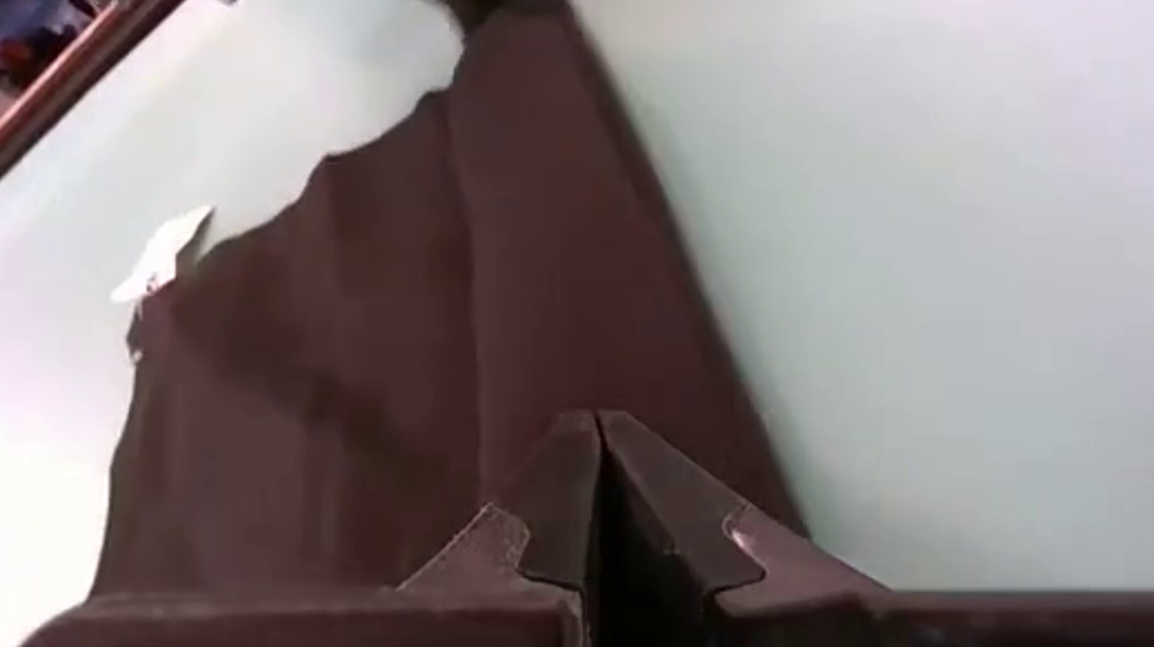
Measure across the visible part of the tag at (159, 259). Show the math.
Real size ≈ 5.6 cm
Edges: (130, 303), (195, 207)
Size in the image = √((195 - 130)² + (303 - 207)²) = 116 px
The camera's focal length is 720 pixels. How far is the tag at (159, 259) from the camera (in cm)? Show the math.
Distance from the camera = focal length · real size / size in the image = 720 · 5.6 / 116 = 34.8 cm
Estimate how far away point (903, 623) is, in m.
0.035
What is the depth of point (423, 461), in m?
0.202
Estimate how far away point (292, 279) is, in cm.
26.6
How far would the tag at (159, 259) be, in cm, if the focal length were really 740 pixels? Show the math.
Distance from the camera = focal length · real size / size in the image = 740 · 5.6 / 116 = 35.7 cm
